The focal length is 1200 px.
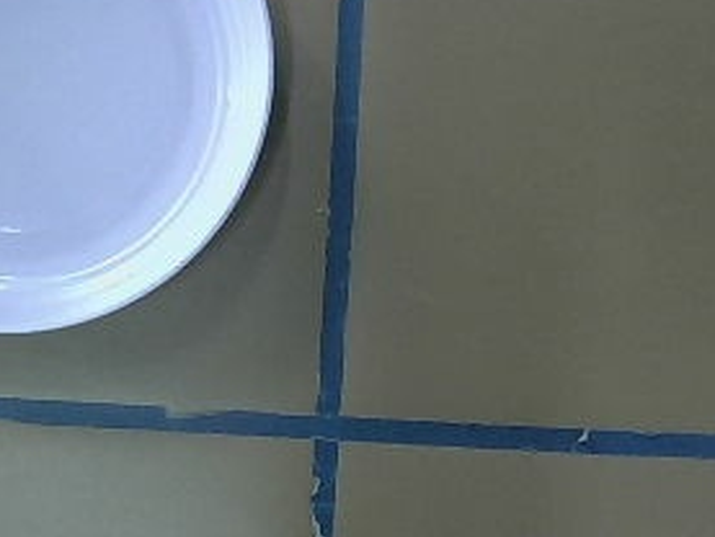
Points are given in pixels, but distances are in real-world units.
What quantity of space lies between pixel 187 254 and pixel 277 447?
0.087 metres

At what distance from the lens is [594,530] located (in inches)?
18.99

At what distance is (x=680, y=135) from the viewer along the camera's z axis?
49.4 centimetres

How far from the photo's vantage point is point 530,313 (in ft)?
1.592

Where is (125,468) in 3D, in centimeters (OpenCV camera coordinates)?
(-9.3, 8.0, 46.8)

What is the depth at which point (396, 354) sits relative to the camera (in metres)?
0.480

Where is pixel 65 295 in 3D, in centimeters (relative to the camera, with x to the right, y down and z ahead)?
(-11.3, 1.0, 45.7)

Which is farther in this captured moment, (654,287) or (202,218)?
(654,287)

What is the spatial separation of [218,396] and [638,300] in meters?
0.171

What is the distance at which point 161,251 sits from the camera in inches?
18.10

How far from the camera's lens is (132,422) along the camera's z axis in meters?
0.470

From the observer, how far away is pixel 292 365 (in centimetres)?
47.6

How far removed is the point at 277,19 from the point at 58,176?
107mm

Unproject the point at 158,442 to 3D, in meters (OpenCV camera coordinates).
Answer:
(-0.079, 0.069, 0.470)

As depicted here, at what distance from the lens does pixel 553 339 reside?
48.5cm

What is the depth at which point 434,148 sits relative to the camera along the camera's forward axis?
19.13 inches

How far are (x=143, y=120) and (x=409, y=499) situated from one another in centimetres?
18.4

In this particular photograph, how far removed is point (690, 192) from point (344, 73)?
0.144 meters

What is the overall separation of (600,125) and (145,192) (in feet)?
0.594
